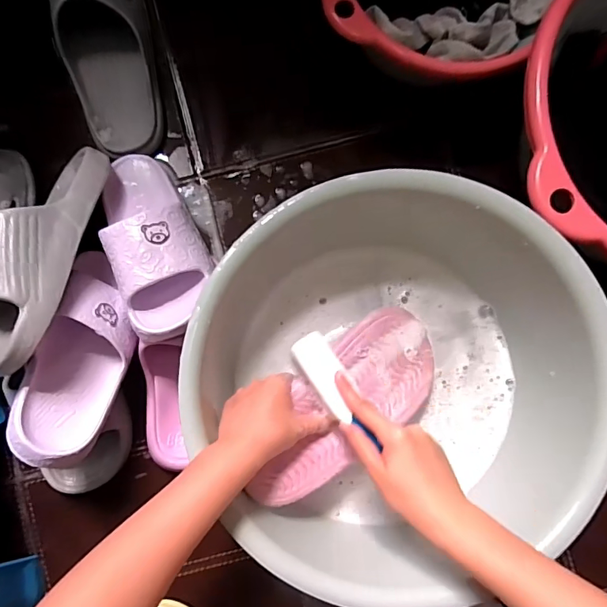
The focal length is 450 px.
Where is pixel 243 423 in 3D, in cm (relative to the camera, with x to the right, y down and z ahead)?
(-5.5, 11.0, 39.7)

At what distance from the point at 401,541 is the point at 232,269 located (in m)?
0.314

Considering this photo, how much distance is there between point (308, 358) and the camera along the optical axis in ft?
1.421

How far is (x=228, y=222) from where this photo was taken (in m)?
0.570

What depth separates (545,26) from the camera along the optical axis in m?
0.480

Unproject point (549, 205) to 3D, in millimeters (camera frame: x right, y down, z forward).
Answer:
(219, -84, 442)

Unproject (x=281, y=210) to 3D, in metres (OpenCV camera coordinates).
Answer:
(-0.021, -0.082, 0.422)

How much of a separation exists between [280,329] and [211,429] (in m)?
0.158

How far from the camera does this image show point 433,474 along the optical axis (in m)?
0.375

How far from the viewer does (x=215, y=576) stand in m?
0.510

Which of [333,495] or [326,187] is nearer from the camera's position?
[326,187]

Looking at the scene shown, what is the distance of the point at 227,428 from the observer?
0.406 meters

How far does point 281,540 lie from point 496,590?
18.4 centimetres

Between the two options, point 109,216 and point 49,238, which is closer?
point 49,238

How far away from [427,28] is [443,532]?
0.529m

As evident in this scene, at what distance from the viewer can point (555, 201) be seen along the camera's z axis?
0.442m

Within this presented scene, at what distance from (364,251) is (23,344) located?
1.206 feet

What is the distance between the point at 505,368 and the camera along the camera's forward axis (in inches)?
21.03

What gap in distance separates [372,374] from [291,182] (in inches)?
10.26

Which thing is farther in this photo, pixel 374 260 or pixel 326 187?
pixel 374 260

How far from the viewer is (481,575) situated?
13.35 inches
